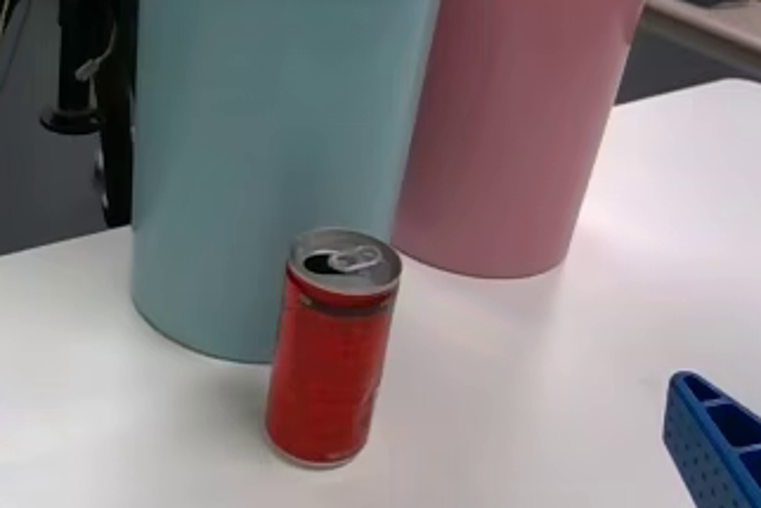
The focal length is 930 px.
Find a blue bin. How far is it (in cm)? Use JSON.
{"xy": [272, 119], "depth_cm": 43.8}
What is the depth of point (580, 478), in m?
0.456
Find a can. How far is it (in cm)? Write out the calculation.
Pixel: (329, 346)
Edges: (314, 465), (349, 232)
Span in pixels = √((349 - 314)² + (465 - 232)²) = 236 px
True span ≈ 11.1 cm
Distance = focal length · true span / span in pixels = 930 · 11.1 / 236 = 43.7 cm
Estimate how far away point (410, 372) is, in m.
0.518
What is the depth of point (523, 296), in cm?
60.7
